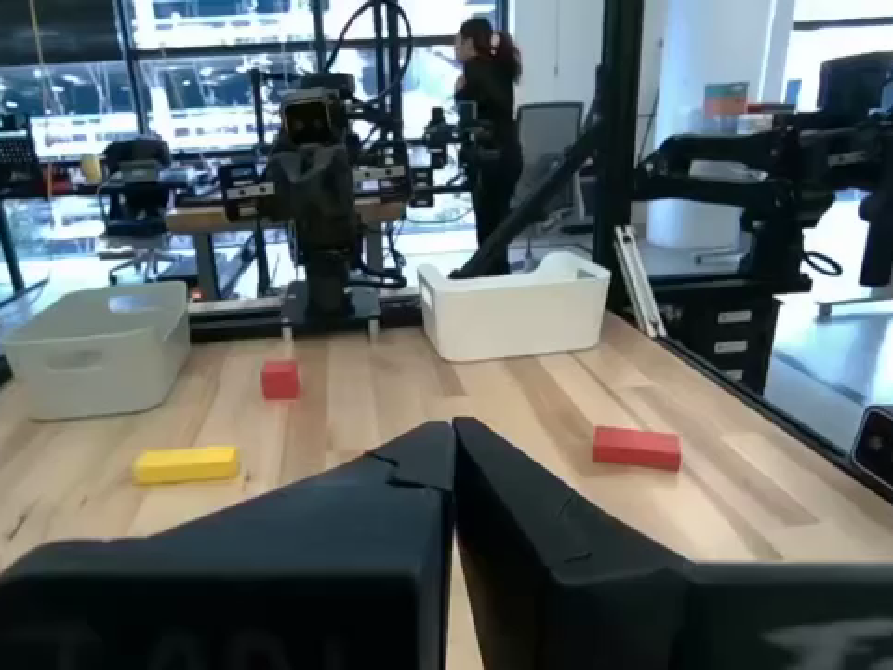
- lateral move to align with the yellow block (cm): left 18
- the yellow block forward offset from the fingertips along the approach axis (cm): 29
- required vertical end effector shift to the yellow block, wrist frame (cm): down 19
